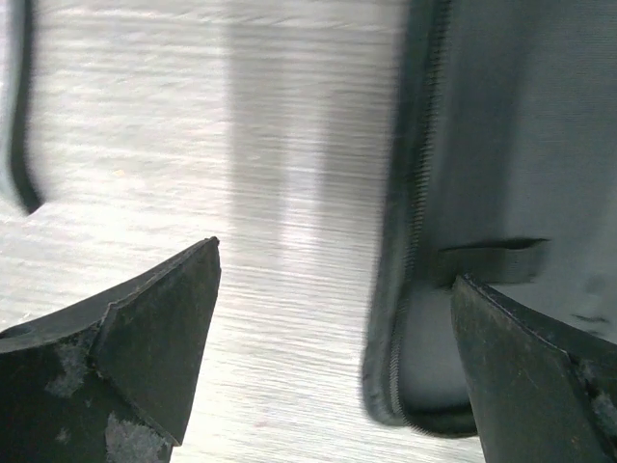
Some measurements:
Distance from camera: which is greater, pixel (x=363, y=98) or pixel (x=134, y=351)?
Pixel (x=363, y=98).
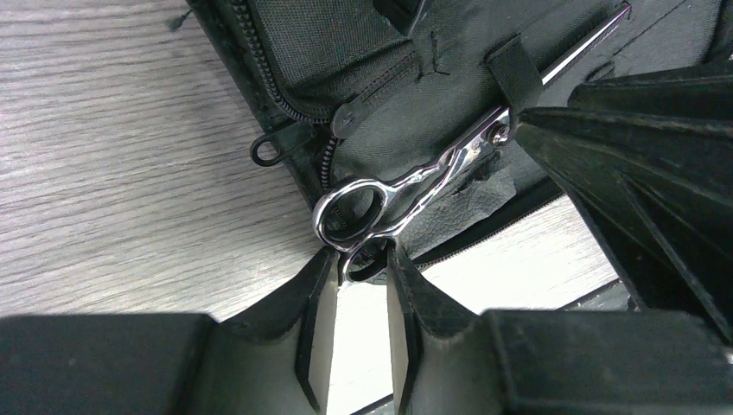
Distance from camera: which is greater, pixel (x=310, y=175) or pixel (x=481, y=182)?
Pixel (x=481, y=182).
